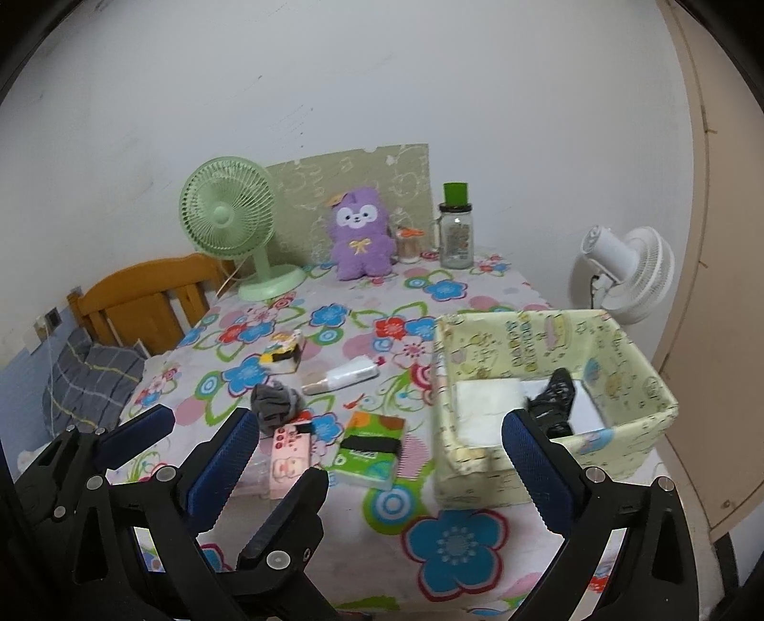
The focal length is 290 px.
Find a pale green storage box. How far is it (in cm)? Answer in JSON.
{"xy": [482, 477], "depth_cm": 16.2}
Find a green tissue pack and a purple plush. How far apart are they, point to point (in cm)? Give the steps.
Green tissue pack: at (370, 449), depth ≈ 24.6 cm
Purple plush: at (361, 234), depth ≈ 60.5 cm
Offset across the image ≈ 30.7 cm
Depth offset = 60.5 - 24.6 = 35.9 cm
Total distance = sqrt(offset across the image^2 + depth offset^2) = sqrt(30.7^2 + 35.9^2) = 47.2 cm
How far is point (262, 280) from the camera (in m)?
0.648
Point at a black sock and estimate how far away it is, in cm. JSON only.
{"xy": [554, 399], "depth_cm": 22.6}
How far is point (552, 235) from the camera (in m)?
0.703
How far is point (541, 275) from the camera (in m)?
0.767
